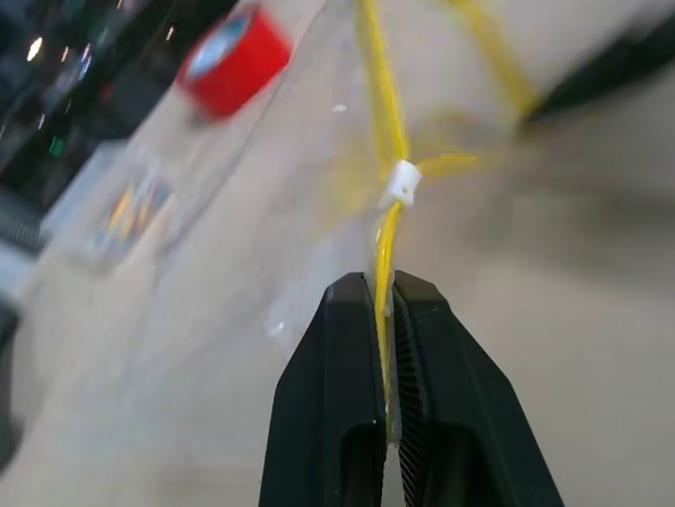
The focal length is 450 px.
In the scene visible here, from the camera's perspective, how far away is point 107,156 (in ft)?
1.453

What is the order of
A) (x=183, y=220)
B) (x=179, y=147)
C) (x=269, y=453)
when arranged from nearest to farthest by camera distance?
(x=269, y=453), (x=183, y=220), (x=179, y=147)

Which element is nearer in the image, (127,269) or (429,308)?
(429,308)

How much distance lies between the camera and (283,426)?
0.061 m

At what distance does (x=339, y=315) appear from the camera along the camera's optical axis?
0.246 feet

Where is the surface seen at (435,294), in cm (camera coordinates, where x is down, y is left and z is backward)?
(0.8, -1.7, -8.0)

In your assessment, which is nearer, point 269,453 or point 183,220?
point 269,453

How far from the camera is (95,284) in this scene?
37.6 centimetres

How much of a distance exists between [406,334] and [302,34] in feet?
1.320

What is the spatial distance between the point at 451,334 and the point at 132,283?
1.050 feet

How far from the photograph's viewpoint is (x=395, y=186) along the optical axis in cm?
9.8

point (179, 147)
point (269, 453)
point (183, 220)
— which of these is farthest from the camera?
point (179, 147)

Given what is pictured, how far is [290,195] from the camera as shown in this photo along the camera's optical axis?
26.4 centimetres

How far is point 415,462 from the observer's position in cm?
6.5

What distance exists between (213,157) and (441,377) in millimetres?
349

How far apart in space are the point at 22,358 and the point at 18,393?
4.3 cm

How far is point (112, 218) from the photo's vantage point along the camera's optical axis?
1.278 ft

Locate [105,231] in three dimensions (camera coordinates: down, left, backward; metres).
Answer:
(-0.019, 0.202, -0.386)

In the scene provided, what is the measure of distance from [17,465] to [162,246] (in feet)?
0.576

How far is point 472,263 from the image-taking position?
0.171 meters

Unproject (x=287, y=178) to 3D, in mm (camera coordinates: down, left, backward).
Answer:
(-46, 31, -278)

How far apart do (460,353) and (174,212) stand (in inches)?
13.16
